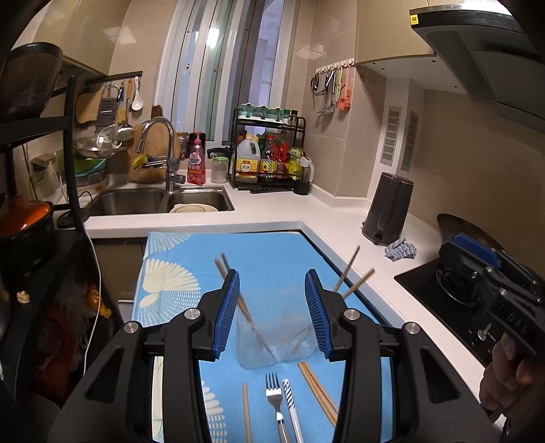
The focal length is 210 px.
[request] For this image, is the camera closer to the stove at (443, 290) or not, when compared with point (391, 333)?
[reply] Nope.
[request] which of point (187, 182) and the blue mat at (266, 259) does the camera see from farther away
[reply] Point (187, 182) sits farther back.
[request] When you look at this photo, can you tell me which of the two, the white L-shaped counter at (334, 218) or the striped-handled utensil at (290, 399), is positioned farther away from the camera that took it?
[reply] The white L-shaped counter is the more distant one.
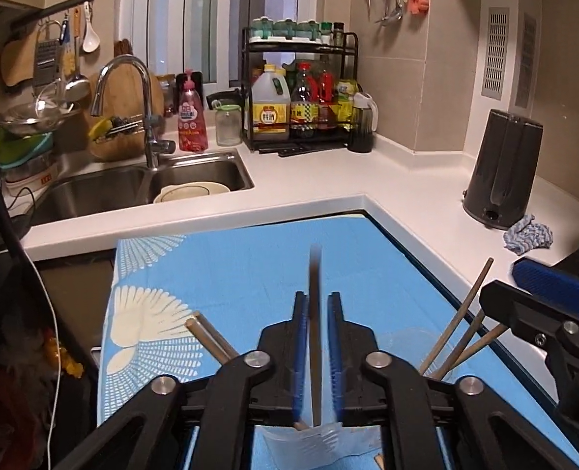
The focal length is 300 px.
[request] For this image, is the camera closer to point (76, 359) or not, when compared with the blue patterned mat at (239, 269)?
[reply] Nope.
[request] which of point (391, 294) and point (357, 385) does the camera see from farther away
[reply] Point (391, 294) sits farther back.
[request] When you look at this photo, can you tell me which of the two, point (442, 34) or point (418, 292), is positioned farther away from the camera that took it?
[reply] Point (442, 34) is the more distant one.
